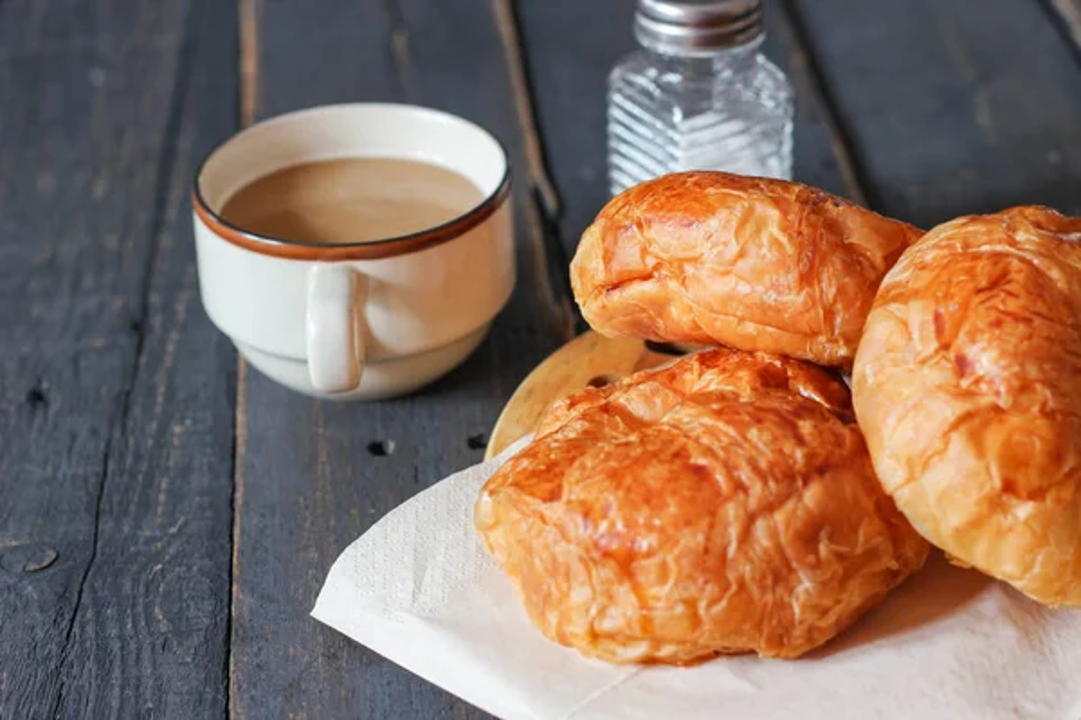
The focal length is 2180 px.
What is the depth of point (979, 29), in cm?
85.3
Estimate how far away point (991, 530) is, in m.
0.491
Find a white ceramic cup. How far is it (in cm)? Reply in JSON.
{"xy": [355, 285], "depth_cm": 59.1}
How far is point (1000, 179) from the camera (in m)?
0.748
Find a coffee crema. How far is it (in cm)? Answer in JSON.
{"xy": [350, 200], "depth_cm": 64.2}
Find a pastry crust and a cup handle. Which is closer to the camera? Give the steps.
Pastry crust: pixel (699, 515), depth ~ 50.0 cm
Cup handle: pixel (336, 328), depth ~ 58.6 cm
Comparison: 50.0 < 58.6
Closer: pastry crust
